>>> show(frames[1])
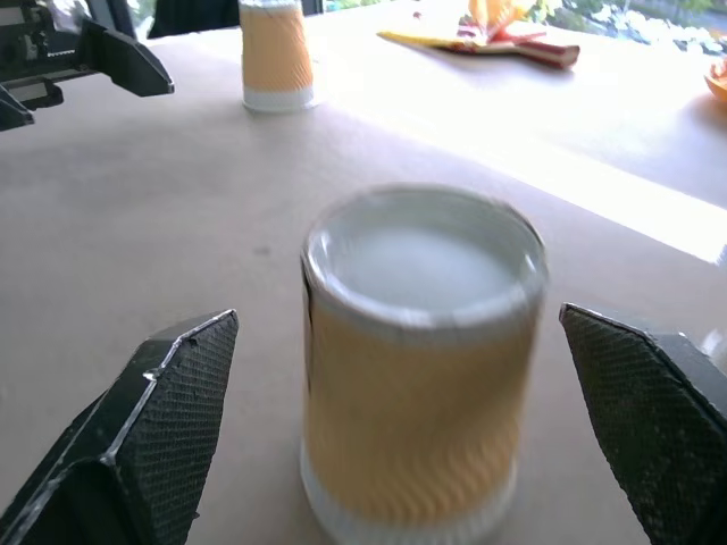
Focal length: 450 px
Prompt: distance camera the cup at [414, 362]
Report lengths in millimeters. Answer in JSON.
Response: {"value_mm": 99}

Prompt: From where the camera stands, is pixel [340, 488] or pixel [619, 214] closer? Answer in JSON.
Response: {"value": "pixel [340, 488]"}

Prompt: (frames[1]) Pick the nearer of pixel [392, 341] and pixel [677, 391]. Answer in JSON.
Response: {"value": "pixel [677, 391]"}

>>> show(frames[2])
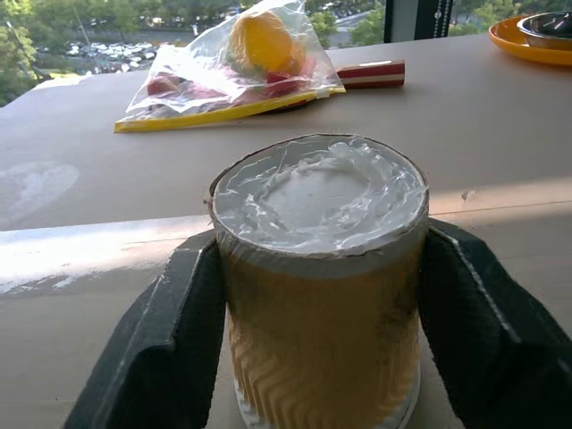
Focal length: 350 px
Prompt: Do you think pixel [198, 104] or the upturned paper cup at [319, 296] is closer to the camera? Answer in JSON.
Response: {"value": "upturned paper cup at [319, 296]"}

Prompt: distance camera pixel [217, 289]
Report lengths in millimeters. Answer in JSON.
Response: {"value_mm": 85}

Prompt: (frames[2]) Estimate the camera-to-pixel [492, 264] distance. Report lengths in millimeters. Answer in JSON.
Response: {"value_mm": 68}

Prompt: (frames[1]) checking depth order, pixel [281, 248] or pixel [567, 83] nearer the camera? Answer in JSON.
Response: {"value": "pixel [281, 248]"}

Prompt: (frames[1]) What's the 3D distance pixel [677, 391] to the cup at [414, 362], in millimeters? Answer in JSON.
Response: {"value_mm": 48}

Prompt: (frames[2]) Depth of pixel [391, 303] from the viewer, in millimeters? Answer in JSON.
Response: {"value_mm": 78}

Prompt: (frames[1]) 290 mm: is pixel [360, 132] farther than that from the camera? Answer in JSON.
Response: {"value": true}

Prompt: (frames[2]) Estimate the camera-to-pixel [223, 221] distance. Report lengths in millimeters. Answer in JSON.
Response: {"value_mm": 83}

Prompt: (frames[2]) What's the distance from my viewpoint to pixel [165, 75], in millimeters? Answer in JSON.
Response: {"value_mm": 419}

